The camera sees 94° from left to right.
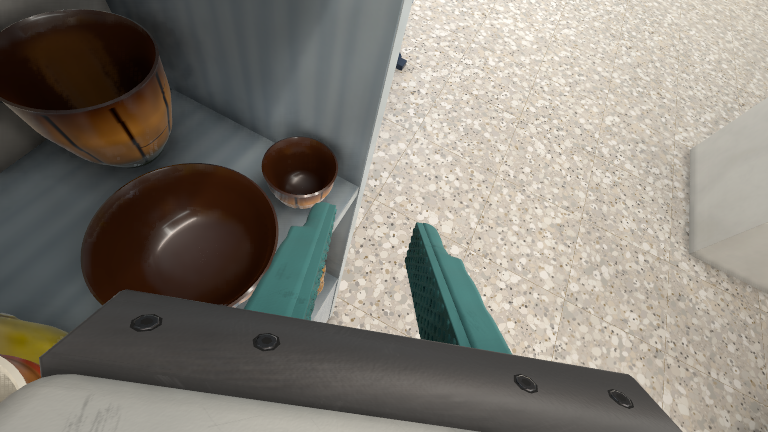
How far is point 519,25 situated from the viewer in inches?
88.35

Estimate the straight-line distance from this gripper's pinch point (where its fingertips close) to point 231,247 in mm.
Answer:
274

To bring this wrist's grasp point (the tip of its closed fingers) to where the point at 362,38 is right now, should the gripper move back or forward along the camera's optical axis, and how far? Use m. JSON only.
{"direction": "forward", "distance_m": 0.115}

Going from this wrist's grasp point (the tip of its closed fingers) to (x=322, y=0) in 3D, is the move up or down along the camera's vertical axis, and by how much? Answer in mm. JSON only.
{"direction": "up", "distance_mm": 184}

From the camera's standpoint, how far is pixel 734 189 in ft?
5.109

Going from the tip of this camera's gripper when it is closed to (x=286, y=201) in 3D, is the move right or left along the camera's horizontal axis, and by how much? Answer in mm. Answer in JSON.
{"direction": "left", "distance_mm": 104}

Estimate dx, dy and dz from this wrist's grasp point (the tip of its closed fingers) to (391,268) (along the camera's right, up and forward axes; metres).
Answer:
(0.034, -0.184, 1.135)

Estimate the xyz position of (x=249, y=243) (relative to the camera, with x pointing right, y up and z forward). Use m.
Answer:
(-0.152, -0.031, 0.403)

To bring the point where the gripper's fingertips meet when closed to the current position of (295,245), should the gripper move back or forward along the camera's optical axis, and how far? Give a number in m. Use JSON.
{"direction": "back", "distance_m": 0.059}

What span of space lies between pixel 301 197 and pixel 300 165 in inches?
3.15

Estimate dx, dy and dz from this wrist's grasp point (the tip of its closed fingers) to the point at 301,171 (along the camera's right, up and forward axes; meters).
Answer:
(-0.099, 0.067, 0.273)

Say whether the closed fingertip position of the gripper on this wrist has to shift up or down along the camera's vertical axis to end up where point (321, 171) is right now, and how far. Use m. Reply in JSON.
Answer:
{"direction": "up", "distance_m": 0.065}

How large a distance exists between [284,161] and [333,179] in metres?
0.076

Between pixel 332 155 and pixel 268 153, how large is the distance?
0.072 m

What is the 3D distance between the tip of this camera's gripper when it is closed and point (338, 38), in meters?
0.209

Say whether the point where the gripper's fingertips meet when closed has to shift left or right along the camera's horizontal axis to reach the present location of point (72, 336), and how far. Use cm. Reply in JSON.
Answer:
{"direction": "left", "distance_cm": 4.3}

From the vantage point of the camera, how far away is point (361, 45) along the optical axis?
306 mm

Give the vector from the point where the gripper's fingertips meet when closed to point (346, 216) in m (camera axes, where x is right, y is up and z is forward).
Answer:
(-0.053, 0.009, 0.377)

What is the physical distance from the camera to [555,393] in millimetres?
70

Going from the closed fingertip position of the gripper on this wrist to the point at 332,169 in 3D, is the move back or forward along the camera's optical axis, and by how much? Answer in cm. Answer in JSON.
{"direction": "forward", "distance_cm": 23.4}
